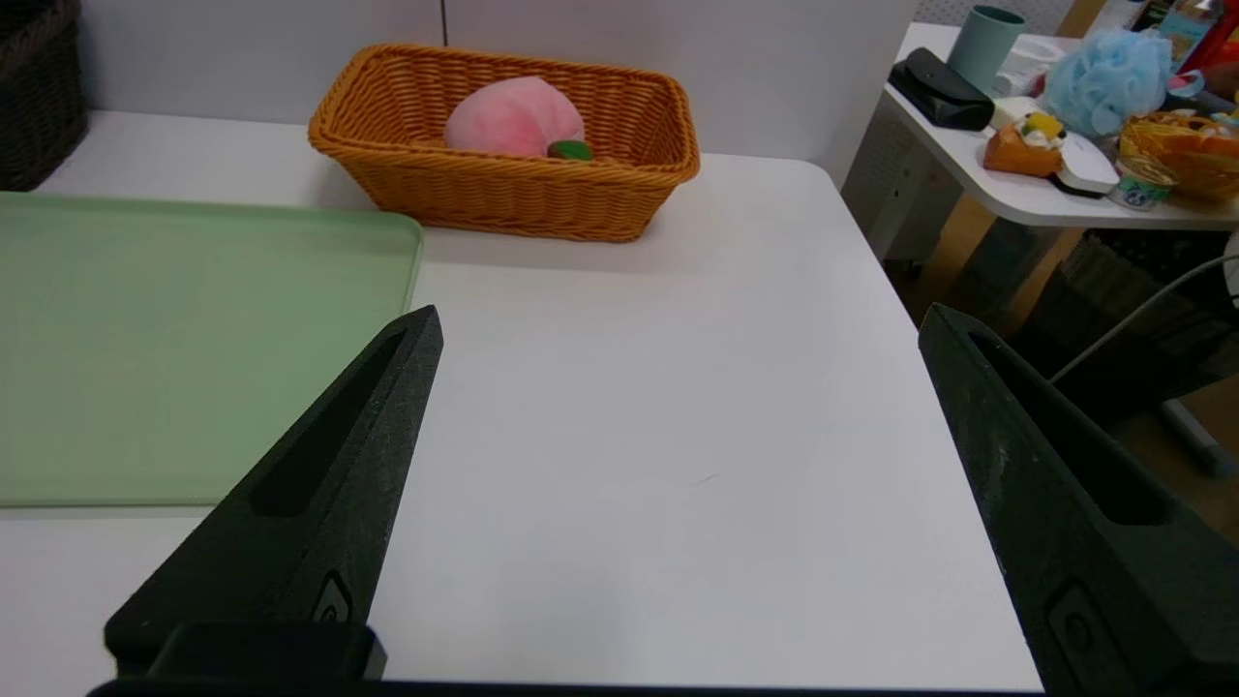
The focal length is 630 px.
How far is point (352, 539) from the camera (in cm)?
7.9
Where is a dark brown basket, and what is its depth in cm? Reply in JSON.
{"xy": [41, 71], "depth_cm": 48.1}
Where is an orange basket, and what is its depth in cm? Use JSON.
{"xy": [539, 196], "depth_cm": 48.9}
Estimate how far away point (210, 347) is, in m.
0.41
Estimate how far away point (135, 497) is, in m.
0.33
